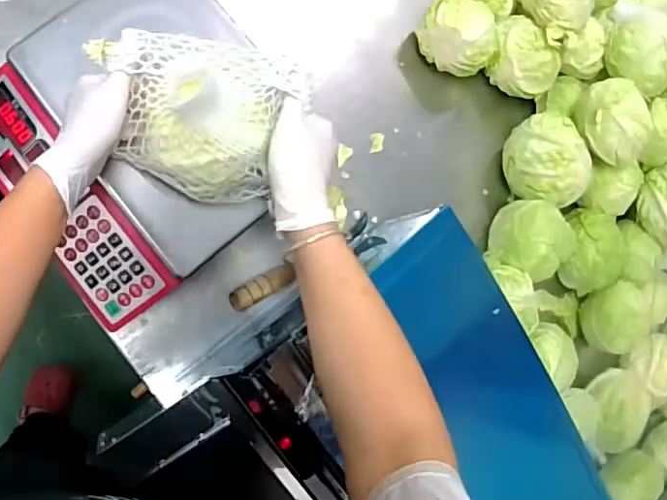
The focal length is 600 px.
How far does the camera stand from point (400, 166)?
2.676 ft

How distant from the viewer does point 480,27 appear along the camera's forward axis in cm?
74.9

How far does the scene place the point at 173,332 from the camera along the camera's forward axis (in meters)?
0.670

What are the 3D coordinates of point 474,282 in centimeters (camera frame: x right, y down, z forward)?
(15.4, 3.7, 63.5)

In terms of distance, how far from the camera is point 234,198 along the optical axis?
0.558 m

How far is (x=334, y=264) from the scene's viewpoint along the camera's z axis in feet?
1.601

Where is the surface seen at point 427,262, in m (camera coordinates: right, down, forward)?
(0.098, 0.013, 0.612)

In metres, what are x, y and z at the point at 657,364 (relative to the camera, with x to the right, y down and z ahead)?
(0.527, 0.191, 0.847)

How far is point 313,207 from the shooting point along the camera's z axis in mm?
508

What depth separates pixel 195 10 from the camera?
602 millimetres

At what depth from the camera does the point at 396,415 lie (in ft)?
1.448

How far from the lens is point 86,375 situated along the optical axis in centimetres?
127.6

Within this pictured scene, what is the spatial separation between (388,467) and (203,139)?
0.983 feet
